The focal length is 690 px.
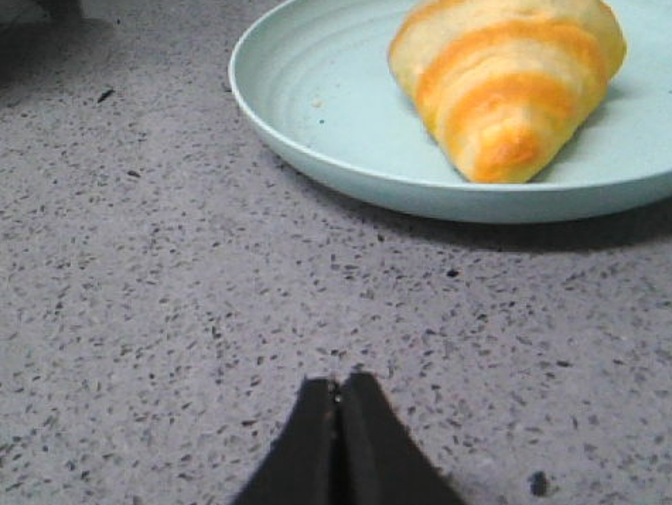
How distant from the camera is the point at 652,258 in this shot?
19.9cm

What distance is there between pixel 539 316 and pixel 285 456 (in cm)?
11.6

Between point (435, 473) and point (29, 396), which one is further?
point (29, 396)

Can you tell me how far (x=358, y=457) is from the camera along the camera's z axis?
88 mm

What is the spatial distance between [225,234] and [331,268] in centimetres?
4.0

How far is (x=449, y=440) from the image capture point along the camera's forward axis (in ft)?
0.519

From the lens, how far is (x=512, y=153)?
0.213 m

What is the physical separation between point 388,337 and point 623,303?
6.4 centimetres

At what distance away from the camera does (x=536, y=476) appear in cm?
15.0

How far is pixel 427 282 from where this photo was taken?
0.200 m

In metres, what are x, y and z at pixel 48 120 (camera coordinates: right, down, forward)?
(-0.123, -0.057, 0.300)

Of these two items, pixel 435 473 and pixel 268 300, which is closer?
pixel 435 473

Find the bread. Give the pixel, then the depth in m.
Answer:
(510, 57), 0.224 m

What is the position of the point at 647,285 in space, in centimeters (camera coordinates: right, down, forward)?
(8.6, 0.9, 19.1)

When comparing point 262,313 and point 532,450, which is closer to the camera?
point 532,450

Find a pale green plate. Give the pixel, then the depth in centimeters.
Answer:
(313, 91), 29.2 centimeters

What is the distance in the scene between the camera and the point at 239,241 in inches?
8.78

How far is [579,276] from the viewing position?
19.6 cm

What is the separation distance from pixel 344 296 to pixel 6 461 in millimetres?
93
